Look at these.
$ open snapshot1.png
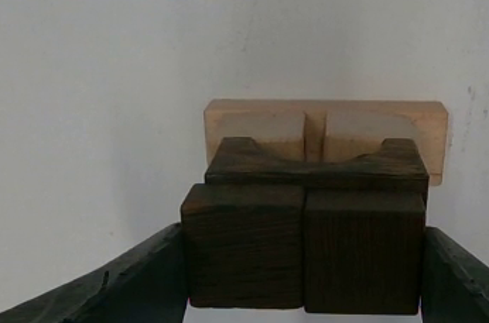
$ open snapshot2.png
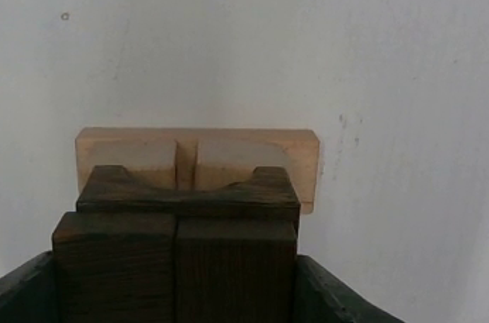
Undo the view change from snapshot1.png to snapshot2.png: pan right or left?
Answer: left
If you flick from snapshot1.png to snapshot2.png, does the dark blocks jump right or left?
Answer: left
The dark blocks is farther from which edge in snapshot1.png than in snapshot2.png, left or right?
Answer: left
